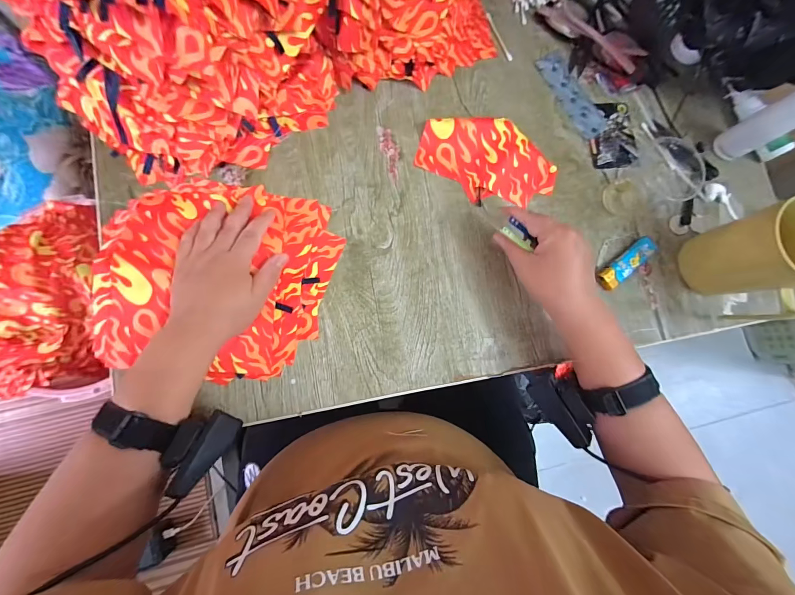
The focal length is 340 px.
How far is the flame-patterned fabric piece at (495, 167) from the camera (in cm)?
39.4
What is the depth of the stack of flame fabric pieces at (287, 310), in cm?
34.8
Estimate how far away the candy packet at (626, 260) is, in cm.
39.4
